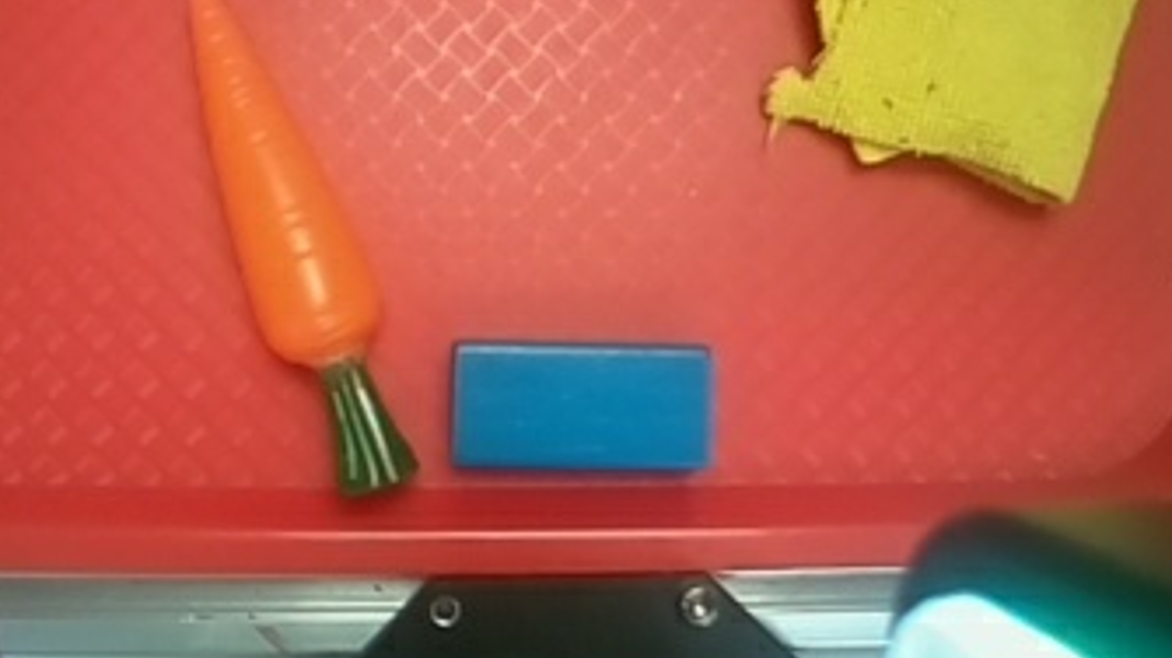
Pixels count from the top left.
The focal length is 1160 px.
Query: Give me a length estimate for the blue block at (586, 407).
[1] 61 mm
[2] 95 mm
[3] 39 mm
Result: 1
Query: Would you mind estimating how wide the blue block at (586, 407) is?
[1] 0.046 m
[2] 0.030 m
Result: 2
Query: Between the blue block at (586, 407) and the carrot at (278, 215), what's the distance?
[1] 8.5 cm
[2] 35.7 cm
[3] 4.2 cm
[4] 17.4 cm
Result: 1
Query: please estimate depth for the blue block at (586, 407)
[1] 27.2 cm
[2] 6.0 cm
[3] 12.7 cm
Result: 1
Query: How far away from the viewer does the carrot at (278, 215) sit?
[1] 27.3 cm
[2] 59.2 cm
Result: 1
